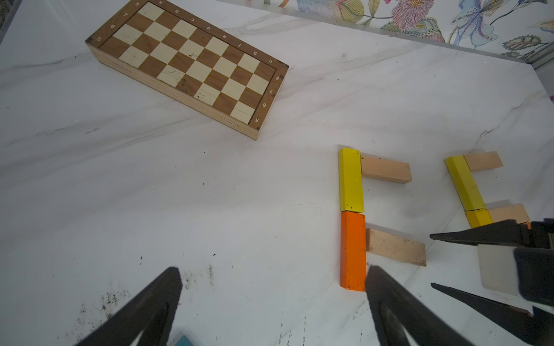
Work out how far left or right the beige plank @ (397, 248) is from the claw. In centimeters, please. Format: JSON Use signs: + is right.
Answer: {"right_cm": 17}
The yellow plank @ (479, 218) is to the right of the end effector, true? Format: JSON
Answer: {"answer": true}
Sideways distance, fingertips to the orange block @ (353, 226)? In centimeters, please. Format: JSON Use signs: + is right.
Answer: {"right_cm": 10}
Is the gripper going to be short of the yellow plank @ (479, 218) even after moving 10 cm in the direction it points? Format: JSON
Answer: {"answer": true}
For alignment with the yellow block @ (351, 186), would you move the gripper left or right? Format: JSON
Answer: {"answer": "right"}
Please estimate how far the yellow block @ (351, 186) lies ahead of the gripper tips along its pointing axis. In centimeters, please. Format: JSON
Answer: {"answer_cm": 17}
